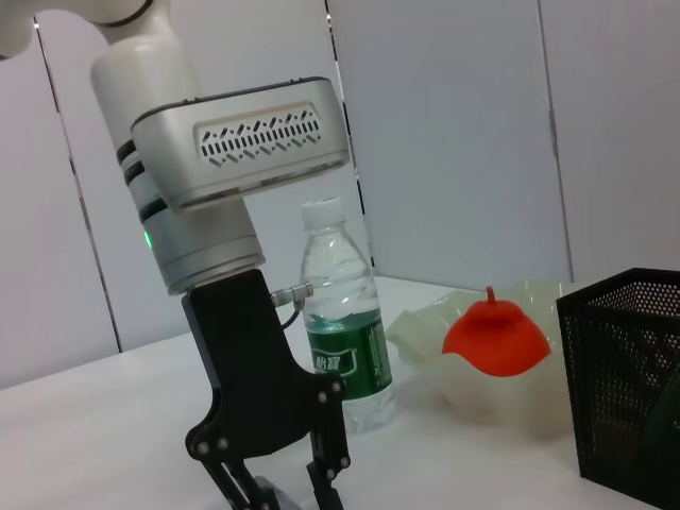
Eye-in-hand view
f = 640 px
* **depth reading for the surface at (x=151, y=405):** 645 mm
* **depth reading for the bottle @ (x=341, y=318):** 476 mm
* **depth reading for the surface at (x=609, y=224):** 644 mm
* **depth reading for the surface at (x=584, y=145):** 647 mm
* **depth reading for the surface at (x=179, y=395):** 659 mm
